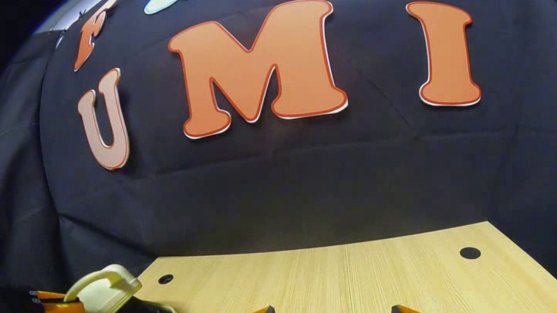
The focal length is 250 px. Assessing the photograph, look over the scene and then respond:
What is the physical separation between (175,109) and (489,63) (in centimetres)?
72.8

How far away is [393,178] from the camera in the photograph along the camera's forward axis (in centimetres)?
50.8

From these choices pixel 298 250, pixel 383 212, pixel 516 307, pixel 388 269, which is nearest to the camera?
pixel 516 307

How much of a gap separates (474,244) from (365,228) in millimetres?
299

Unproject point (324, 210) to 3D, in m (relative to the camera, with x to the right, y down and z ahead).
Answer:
(0.108, 0.143, 0.564)

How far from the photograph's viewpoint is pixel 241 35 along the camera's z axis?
1.523ft

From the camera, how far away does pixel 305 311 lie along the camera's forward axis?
1.255 ft

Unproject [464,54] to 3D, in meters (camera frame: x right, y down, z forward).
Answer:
(0.379, -0.291, 0.389)

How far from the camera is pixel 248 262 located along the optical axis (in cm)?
61.0

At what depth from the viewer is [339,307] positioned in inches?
14.57

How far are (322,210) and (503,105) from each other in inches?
21.64

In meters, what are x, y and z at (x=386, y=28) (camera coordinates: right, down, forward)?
(0.195, -0.317, 0.412)

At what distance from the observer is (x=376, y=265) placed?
472mm

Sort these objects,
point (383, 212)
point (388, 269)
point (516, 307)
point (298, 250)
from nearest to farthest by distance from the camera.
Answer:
point (516, 307) < point (388, 269) < point (383, 212) < point (298, 250)

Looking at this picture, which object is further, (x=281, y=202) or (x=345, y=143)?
(x=281, y=202)

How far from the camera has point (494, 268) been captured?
318mm

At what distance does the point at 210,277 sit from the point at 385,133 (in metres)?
0.588

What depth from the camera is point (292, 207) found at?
57.5 centimetres

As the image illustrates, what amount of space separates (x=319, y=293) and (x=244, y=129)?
42.1 cm

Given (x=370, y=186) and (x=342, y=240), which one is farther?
(x=342, y=240)

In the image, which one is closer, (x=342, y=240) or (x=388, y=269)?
(x=388, y=269)

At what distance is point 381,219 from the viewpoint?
550mm

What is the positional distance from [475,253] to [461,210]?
147 millimetres
